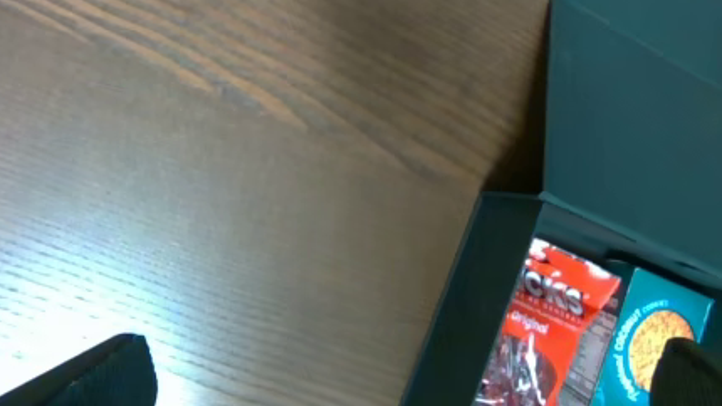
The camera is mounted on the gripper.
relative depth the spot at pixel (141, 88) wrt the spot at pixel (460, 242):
-2in
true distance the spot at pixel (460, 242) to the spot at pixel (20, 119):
11in
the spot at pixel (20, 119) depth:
13in
